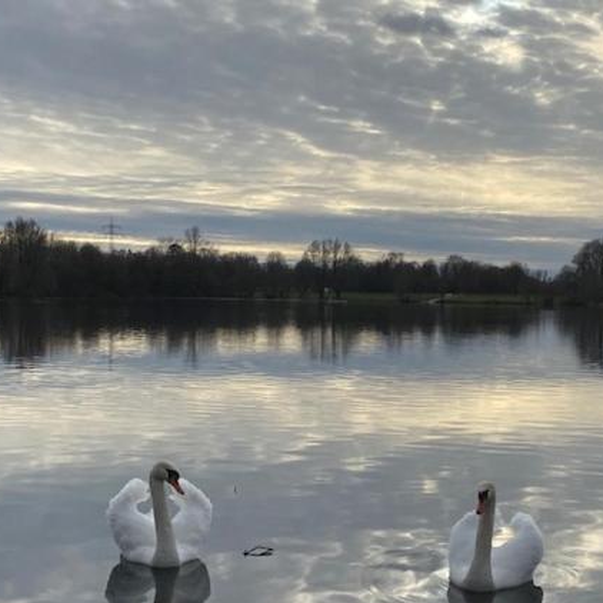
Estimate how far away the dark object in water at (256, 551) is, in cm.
870.3
